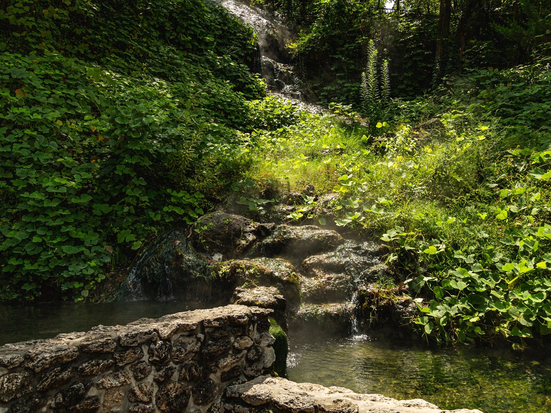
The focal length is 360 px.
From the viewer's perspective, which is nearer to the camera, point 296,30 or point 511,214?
point 511,214

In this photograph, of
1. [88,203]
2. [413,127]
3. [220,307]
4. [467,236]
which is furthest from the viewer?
[413,127]

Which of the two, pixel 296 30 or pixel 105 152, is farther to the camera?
pixel 296 30

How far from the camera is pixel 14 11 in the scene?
7.30 m

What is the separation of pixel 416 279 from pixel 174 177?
406 cm

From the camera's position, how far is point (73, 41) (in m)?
8.20

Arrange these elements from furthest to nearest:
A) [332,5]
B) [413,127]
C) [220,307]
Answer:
[332,5] > [413,127] > [220,307]

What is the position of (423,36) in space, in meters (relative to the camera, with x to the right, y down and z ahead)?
(5.07, -5.83, 12.40)

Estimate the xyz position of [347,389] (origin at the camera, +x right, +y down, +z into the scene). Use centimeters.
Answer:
(53, 134, 265)

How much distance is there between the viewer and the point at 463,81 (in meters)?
9.48

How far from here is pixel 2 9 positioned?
291 inches

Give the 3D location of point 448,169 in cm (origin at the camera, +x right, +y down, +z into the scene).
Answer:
(288, -62, 600)

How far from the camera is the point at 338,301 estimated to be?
4.73 metres

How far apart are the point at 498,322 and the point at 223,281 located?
329cm

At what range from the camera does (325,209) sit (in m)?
5.85

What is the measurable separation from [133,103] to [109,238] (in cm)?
224

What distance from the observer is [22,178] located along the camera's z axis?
204 inches

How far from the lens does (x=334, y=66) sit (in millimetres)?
12690

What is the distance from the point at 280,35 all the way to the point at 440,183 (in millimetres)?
10875

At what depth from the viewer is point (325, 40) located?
13091mm

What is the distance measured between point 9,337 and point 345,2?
1384cm

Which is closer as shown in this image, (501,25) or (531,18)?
(531,18)

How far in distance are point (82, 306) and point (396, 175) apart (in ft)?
17.2
